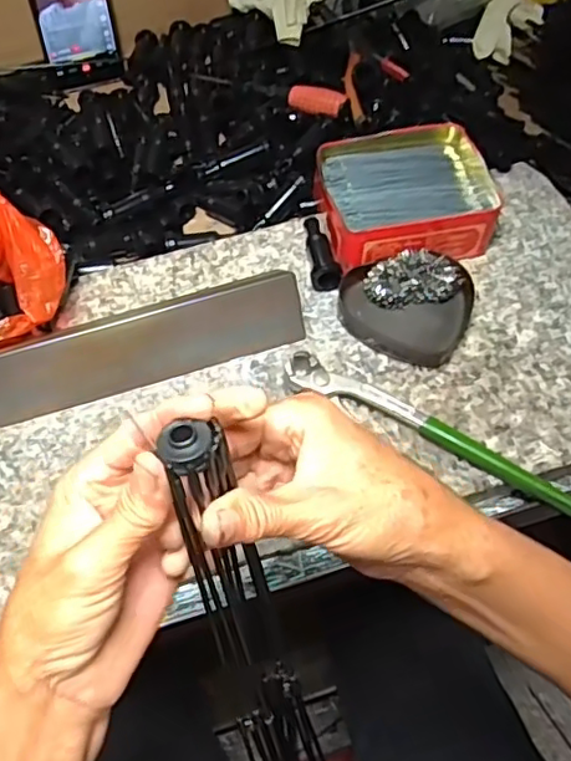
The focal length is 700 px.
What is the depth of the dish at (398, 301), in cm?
51.4
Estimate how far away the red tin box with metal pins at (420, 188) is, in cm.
54.8
